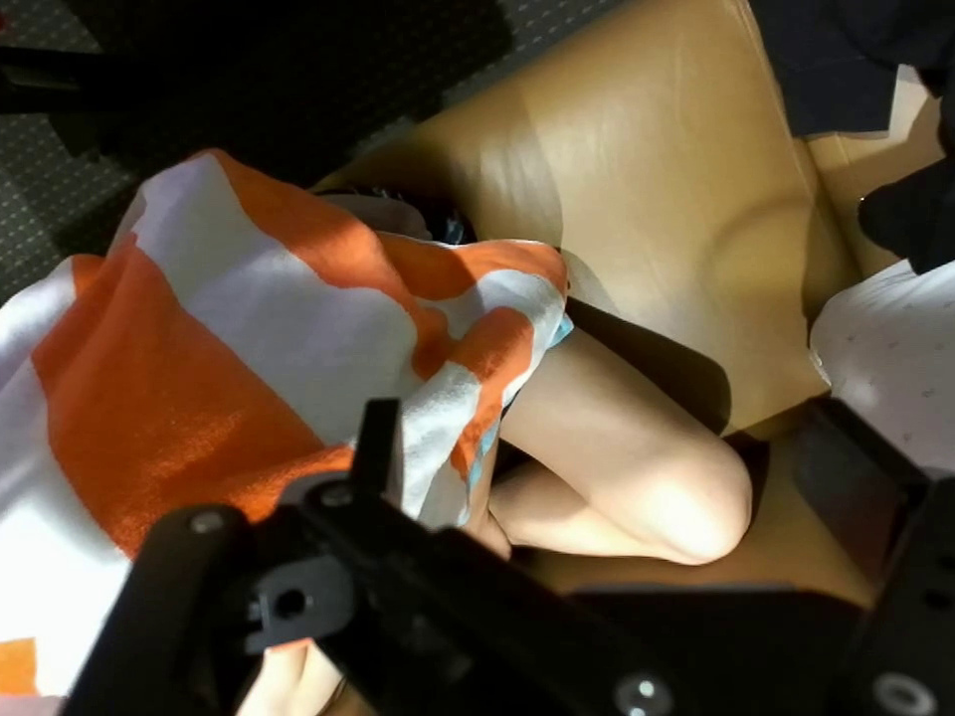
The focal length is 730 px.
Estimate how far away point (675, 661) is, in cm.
8.1
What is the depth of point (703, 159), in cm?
73.7
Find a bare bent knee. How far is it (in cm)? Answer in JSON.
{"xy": [692, 506], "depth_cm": 67.6}
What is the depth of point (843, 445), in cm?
14.2
